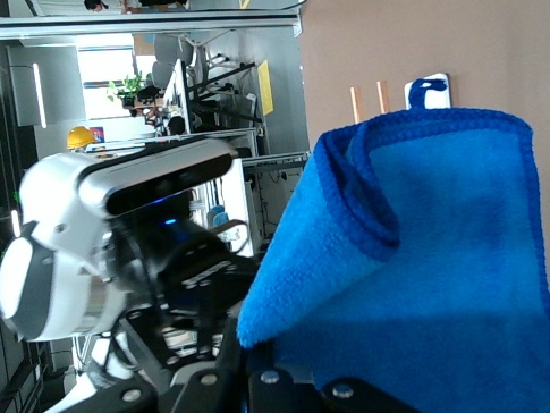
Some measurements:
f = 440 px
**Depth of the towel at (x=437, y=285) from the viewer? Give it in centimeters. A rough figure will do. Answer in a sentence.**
The camera sees the towel at (x=437, y=285) at a depth of 17 centimeters.

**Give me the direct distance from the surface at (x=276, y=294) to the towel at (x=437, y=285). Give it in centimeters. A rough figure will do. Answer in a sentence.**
The segment joining the surface at (x=276, y=294) and the towel at (x=437, y=285) has a length of 7 centimeters.

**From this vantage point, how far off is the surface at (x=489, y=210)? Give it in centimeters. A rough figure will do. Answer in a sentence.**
The surface at (x=489, y=210) sits 17 centimeters from the camera.

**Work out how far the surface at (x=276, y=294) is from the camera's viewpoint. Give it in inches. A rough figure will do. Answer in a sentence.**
The surface at (x=276, y=294) lies at roughly 5 inches from the camera.

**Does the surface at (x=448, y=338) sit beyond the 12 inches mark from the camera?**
No

